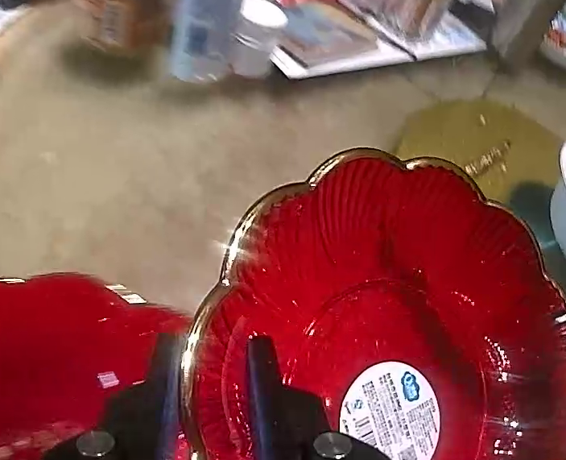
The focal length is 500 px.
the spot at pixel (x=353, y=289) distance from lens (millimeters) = 162
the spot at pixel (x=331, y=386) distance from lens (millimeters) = 147
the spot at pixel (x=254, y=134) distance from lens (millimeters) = 361
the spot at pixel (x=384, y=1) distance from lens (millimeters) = 451
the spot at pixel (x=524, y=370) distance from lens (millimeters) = 176
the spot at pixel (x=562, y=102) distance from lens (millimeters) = 571
